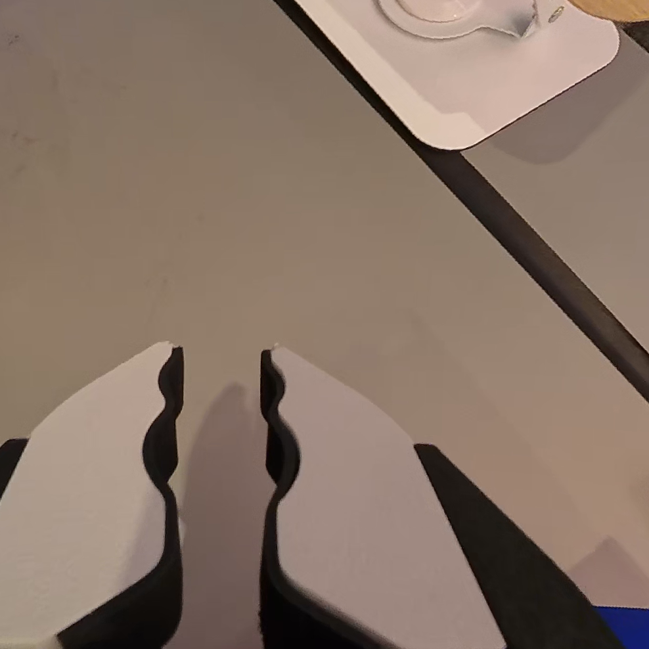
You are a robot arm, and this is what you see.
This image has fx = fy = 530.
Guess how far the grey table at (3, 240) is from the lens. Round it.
0.32 metres
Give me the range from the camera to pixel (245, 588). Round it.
0.27 metres
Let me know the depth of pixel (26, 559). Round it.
0.06 metres
